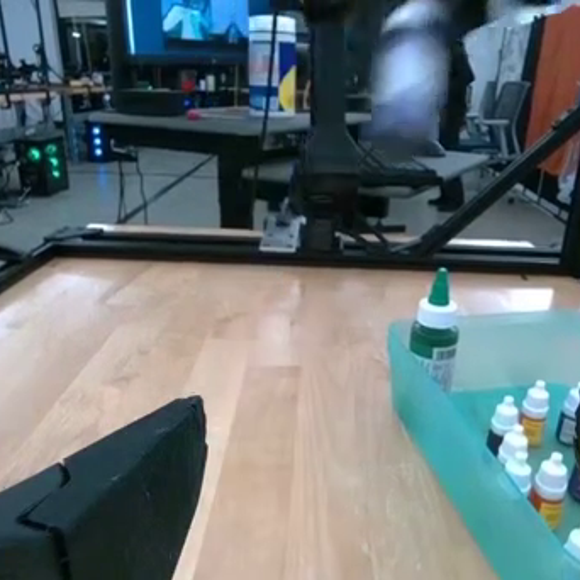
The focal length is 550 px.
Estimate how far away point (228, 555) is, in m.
0.300
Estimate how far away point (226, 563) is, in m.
0.294
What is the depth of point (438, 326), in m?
0.395
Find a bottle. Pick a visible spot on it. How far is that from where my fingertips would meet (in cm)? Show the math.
Where the fingertips would meet: at (386, 406), depth ≈ 11.0 cm
Bottle: at (435, 333), depth ≈ 39.6 cm
Ahead = object depth - fingertip depth = 39.6 - 11.0 = 28.6 cm
Right of the fingertips ≈ 6.1 cm
Down from the fingertips ≈ -0.3 cm
Total distance = √(ahead² + right² + down²) = √(28.6² + 6.1² + (-0.3)²) = 29.2 cm
